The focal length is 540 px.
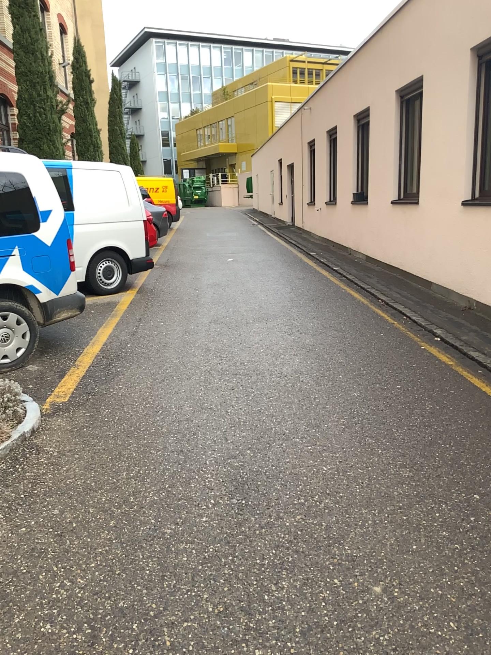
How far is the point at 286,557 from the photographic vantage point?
7.52 feet

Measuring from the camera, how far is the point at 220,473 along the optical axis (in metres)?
2.97

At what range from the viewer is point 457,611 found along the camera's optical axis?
2012mm

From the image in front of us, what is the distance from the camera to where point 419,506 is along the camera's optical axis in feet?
8.68

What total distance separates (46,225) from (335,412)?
10.1 feet

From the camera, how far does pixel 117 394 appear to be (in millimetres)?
4078

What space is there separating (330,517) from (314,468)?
18.0 inches

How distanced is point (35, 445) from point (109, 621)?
156 centimetres

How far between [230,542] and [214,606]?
0.38 m

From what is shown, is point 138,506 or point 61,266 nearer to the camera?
point 138,506

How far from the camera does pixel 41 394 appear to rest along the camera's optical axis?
407cm

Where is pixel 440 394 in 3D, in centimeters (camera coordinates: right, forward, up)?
(146, 406, -55)

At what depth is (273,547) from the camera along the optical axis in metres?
2.36

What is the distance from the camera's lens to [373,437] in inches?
133

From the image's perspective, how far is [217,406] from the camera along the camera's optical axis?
383cm

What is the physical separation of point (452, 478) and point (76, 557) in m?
1.92

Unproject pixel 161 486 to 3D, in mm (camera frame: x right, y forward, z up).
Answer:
(-438, 2852, -871)

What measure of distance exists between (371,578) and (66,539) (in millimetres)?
1327

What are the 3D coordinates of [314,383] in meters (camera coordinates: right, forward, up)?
(0.55, 4.28, -0.50)
